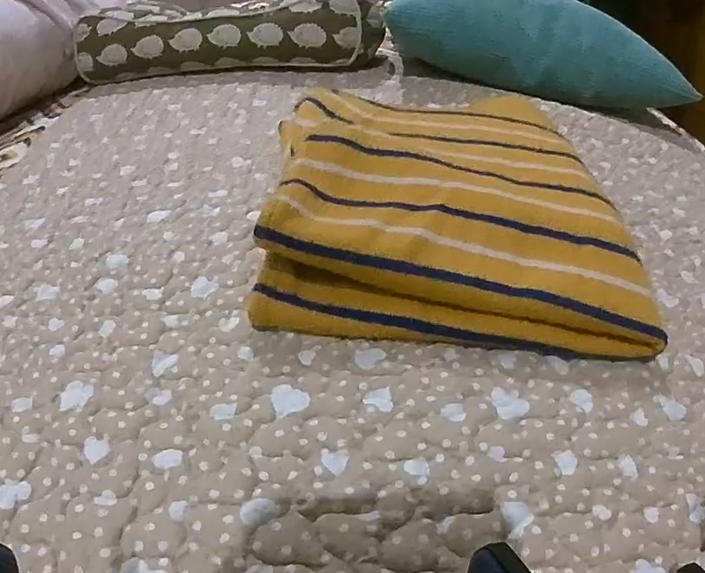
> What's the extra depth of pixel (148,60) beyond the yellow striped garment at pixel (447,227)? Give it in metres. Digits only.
0.378
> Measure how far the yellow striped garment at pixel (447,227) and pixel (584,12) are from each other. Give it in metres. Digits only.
0.566
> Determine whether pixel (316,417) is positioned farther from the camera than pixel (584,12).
No.
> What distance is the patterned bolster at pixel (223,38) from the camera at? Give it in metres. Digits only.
0.626
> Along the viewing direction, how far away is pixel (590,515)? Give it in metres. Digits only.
0.181
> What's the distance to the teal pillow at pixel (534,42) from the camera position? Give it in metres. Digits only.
0.591
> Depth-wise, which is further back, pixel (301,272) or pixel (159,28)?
pixel (159,28)
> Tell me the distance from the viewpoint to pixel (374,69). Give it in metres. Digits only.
0.694
